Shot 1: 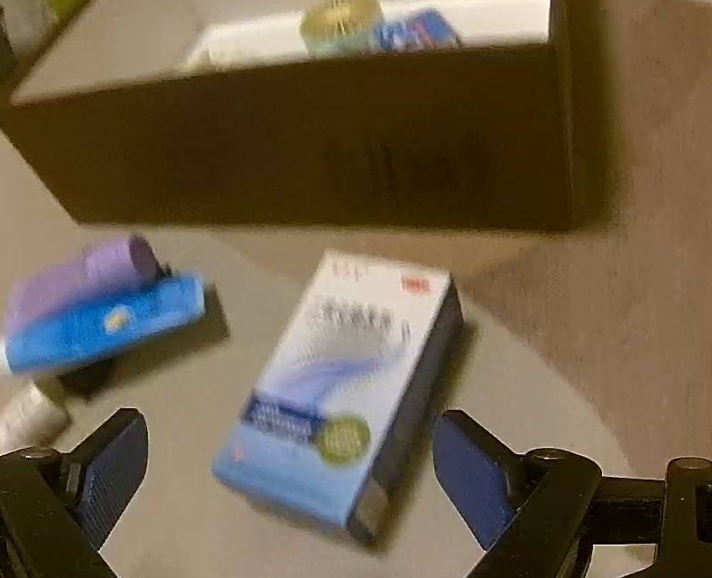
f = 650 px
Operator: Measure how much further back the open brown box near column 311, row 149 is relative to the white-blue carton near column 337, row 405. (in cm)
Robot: 6.0 centimeters
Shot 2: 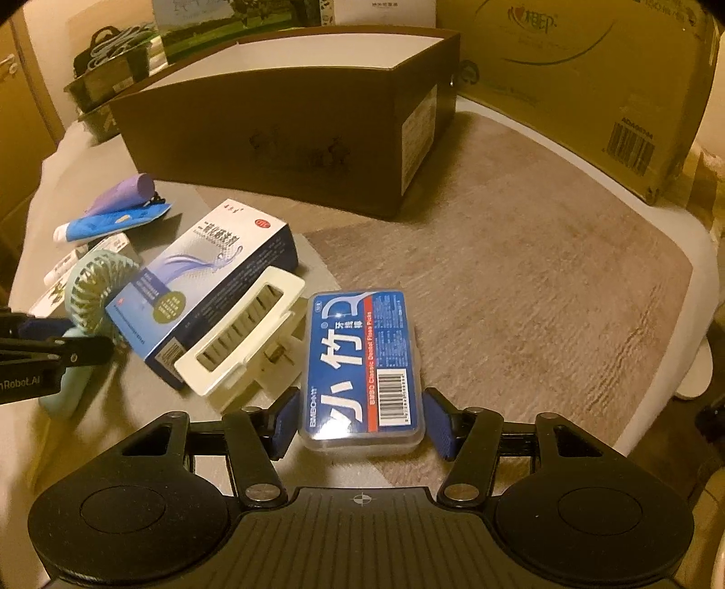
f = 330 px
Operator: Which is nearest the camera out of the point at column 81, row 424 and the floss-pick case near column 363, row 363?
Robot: The floss-pick case near column 363, row 363
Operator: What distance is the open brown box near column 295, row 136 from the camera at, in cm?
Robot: 22.0 centimeters
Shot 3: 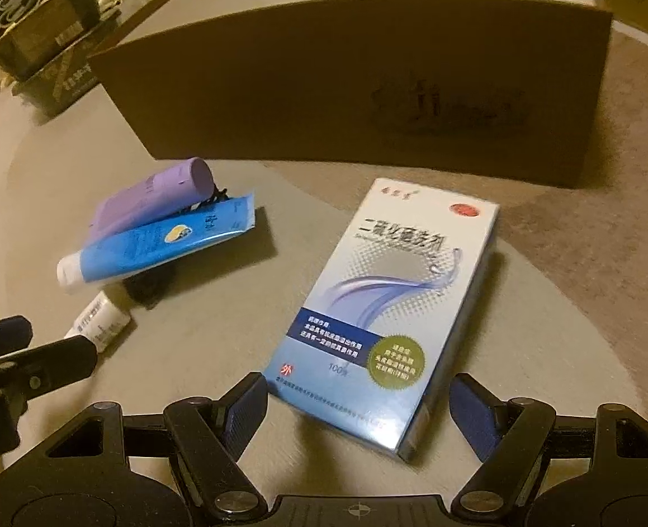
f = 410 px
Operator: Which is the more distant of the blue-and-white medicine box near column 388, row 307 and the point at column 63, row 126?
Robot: The point at column 63, row 126
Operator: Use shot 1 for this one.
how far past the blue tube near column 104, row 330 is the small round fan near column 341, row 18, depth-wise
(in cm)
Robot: 10.6 centimeters
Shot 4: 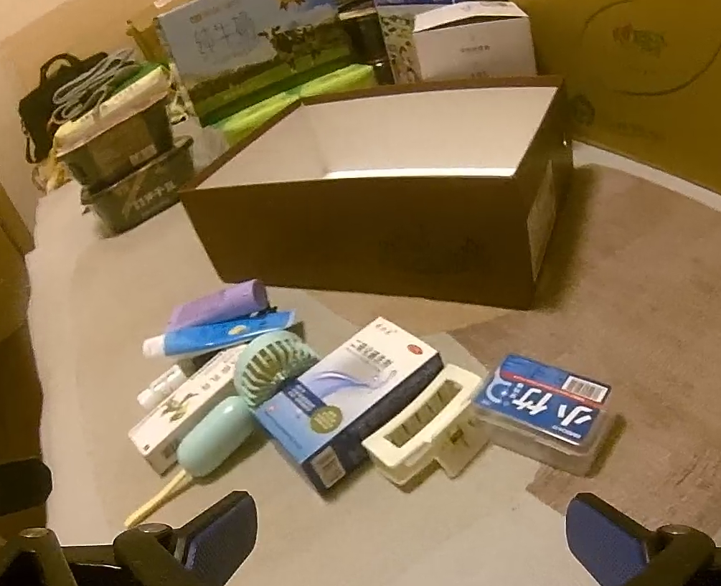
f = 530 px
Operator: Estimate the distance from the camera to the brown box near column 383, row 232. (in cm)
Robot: 43.1 centimeters
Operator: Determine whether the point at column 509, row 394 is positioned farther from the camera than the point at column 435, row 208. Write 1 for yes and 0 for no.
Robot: 0
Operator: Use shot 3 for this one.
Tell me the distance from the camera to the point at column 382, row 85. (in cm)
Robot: 21.0 centimeters
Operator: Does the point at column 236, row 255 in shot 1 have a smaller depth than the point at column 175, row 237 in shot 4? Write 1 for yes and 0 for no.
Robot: 1
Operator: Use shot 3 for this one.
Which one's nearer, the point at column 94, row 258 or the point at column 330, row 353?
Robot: The point at column 330, row 353
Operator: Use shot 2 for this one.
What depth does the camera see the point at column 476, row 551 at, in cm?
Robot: 4.2 centimeters
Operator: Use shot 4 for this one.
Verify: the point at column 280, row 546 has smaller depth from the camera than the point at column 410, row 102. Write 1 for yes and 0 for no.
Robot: 1
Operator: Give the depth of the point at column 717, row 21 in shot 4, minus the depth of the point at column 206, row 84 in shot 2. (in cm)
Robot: 17.2 centimeters
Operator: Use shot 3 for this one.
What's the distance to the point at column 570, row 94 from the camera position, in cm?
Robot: 16.8 centimeters
